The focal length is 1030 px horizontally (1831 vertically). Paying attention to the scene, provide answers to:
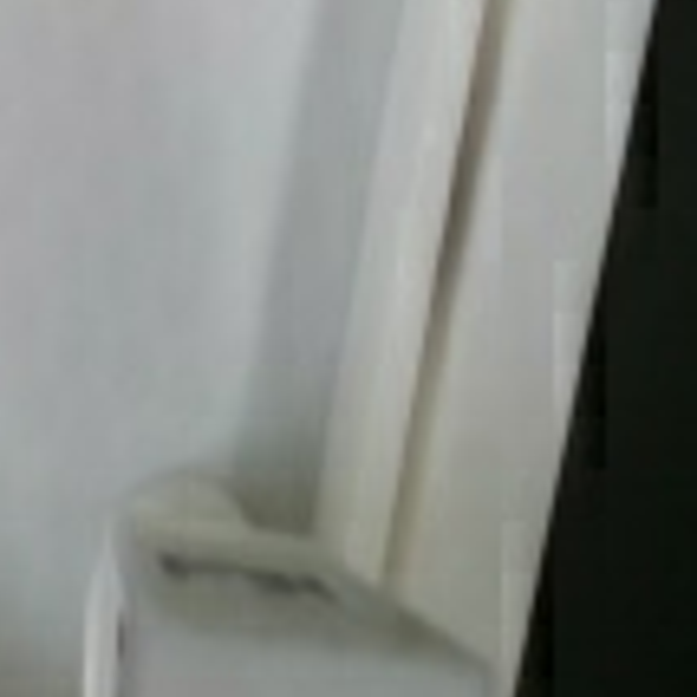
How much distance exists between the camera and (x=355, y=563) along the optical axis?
0.159 m

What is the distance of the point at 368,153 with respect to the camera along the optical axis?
184 millimetres

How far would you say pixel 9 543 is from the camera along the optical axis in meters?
0.169

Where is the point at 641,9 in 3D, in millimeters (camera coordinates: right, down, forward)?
(46, -30, 169)

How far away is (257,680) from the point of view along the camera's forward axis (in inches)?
3.28

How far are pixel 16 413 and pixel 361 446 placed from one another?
0.059 m

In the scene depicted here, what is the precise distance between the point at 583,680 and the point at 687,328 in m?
0.042

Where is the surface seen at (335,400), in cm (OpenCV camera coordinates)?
(-0.2, 0.5, 18.1)

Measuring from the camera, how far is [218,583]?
0.354 feet

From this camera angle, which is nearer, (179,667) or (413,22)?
(179,667)

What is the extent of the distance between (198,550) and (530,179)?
6.7cm

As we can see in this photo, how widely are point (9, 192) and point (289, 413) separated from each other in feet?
0.171

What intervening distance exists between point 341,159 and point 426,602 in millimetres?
48

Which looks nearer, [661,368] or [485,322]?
[485,322]

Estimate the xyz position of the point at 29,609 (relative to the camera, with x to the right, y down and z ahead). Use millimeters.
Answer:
(-54, 25, 169)

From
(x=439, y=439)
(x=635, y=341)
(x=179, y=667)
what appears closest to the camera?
(x=179, y=667)

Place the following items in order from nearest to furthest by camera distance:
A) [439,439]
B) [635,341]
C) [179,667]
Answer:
[179,667] < [439,439] < [635,341]

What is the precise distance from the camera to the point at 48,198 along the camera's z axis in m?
0.170

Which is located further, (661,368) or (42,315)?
(661,368)

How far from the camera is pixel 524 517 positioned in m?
0.165

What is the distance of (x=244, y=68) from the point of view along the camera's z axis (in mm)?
179

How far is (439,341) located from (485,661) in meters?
0.029

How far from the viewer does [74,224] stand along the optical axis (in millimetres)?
172
